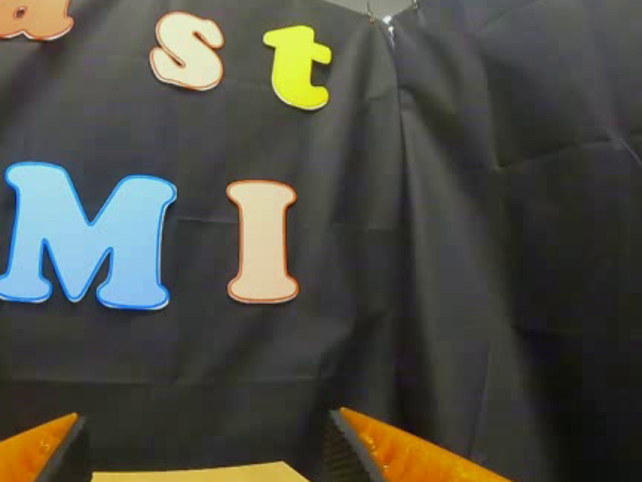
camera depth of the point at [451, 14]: 1.240m
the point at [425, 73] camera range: 1.267m
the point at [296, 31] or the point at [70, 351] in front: the point at [70, 351]
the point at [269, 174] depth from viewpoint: 1.078m
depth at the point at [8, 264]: 0.751m
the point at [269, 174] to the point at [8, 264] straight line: 0.610m
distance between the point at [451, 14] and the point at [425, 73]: 0.243m
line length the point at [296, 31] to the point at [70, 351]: 1.083m
